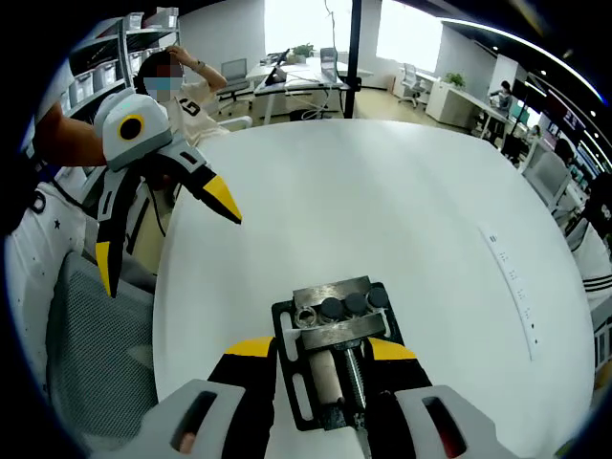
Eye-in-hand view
point [360, 230]/point [385, 129] farther from lens: point [385, 129]
the open vial @ [306, 317] depth (from camera): 181 mm
extra depth of point [227, 157] over point [251, 205]: 91 mm
